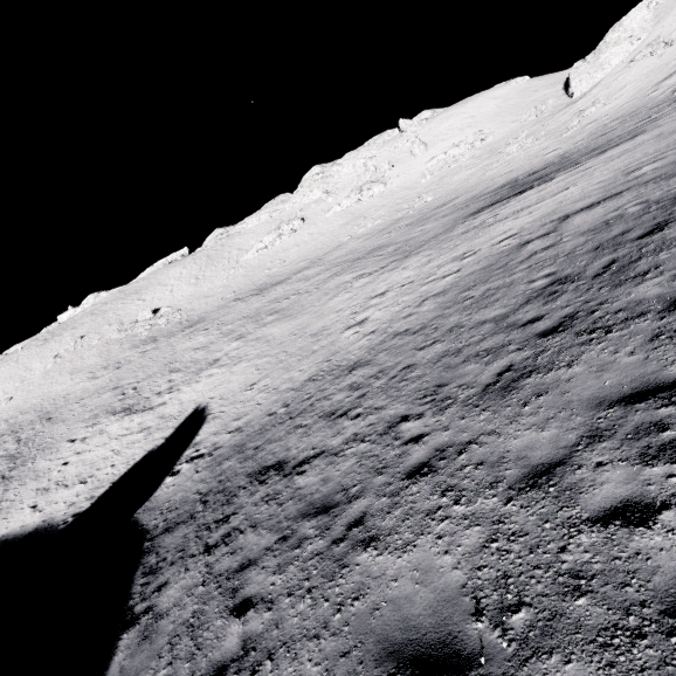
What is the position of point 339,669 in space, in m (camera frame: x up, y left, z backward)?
(-3.70, -0.03, -4.33)

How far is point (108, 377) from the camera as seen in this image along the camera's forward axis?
41.7 m

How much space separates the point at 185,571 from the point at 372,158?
75.7m

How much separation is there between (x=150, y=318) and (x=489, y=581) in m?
60.3

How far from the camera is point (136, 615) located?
878 centimetres

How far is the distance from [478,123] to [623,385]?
2678 inches

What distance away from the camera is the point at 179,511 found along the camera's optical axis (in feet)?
44.0

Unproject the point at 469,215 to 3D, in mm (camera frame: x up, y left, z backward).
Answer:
(9426, -10123, -28061)

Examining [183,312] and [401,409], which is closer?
[401,409]

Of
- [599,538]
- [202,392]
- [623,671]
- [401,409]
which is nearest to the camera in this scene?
[623,671]

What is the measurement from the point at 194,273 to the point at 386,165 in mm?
38969

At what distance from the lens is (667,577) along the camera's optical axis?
3145 mm

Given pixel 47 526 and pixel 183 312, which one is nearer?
pixel 47 526

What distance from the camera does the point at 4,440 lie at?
36474mm

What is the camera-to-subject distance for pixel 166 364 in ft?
119

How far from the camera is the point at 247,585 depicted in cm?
704

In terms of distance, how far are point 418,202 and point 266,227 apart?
1312 inches

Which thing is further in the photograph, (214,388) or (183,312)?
(183,312)

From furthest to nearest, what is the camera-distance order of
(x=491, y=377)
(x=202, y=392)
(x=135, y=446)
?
(x=202, y=392)
(x=135, y=446)
(x=491, y=377)

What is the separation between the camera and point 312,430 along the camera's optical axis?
12.0 meters

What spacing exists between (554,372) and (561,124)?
171 ft

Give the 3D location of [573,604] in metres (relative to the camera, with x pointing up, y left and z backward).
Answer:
(-2.40, -2.14, -3.41)

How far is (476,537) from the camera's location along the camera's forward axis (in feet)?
15.4
